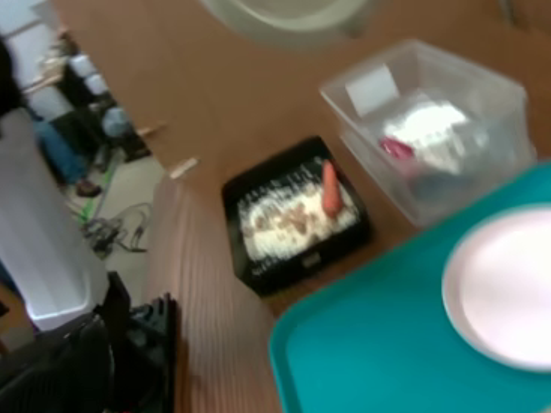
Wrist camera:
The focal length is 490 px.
Operator: can u tell if the plate @ x=550, y=268 is left or right of gripper
Robot: right
Operator: how much further forward from the gripper tips to the plate @ x=550, y=268
Answer in cm.
Robot: about 32 cm
